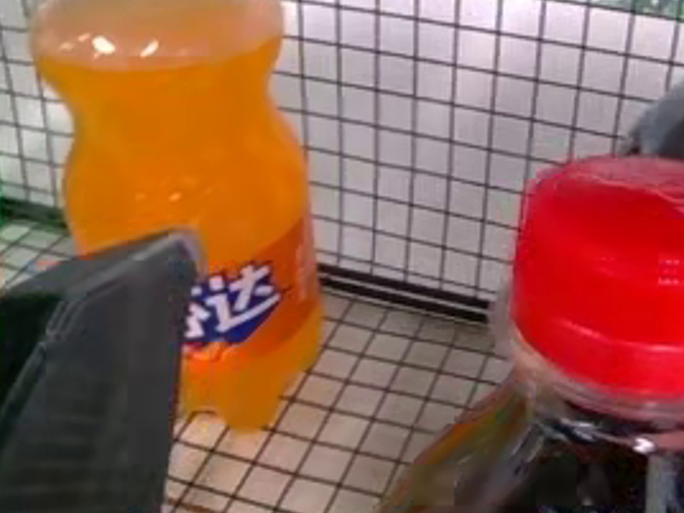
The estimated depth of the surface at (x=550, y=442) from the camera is 5 inches.
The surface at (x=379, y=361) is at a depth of 14 inches.
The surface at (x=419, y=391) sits 14 inches from the camera.
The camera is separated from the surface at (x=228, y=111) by 10 inches.
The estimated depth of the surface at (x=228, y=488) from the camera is 13 inches.
